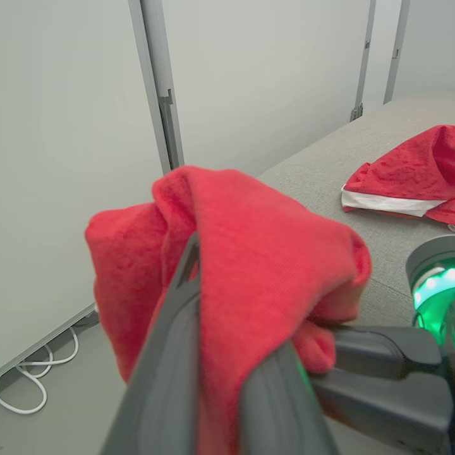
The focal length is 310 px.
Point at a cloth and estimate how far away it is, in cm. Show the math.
Pixel: (428, 177)
Opposite edges: (414, 215), (427, 130)
Span in the image = sqrt((427 - 414)**2 + (215 - 130)**2) = 86 px
True span ~ 11.6 cm
Distance = focal length * true span / span in the image = 310 * 11.6 / 86 = 41.8 cm
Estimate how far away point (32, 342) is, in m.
0.653
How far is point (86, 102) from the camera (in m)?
0.569
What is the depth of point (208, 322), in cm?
6.7
